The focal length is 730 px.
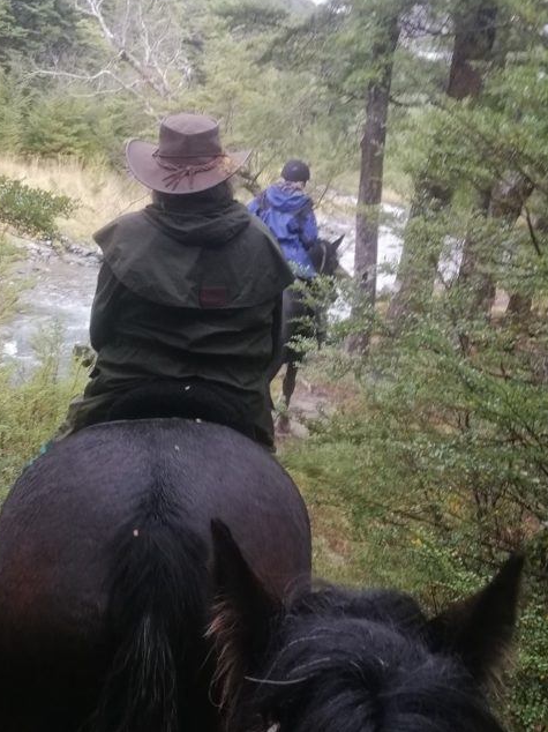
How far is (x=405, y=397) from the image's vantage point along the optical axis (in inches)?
141

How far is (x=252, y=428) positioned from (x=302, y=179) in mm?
5213

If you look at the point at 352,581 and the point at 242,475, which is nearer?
the point at 242,475

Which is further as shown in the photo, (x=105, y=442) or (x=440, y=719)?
(x=105, y=442)

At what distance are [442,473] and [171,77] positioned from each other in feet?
48.8

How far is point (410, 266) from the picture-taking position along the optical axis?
14.5 ft

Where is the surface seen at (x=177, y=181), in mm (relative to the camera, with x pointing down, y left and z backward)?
(-754, 400, -2980)

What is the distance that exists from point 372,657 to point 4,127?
20.7 m

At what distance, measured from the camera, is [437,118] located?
3813 millimetres

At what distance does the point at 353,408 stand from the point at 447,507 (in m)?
1.26

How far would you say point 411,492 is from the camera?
12.3 ft

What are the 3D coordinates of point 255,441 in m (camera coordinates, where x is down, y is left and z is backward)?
(0.28, 0.07, -2.74)

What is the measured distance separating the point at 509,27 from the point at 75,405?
7.29 metres

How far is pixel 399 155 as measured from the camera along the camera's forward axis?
466 cm

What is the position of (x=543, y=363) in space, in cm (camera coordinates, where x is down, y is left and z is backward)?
(-1, -128, -362)

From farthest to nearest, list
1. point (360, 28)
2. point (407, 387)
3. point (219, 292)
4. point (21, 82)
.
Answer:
point (21, 82)
point (360, 28)
point (407, 387)
point (219, 292)

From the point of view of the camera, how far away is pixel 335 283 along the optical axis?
14.5 ft

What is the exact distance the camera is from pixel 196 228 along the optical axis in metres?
2.81

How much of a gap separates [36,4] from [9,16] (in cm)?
169

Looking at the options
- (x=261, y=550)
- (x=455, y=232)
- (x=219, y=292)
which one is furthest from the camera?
(x=455, y=232)

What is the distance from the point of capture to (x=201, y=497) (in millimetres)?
2066

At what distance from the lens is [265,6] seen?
11.1 m

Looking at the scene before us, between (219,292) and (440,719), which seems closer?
(440,719)
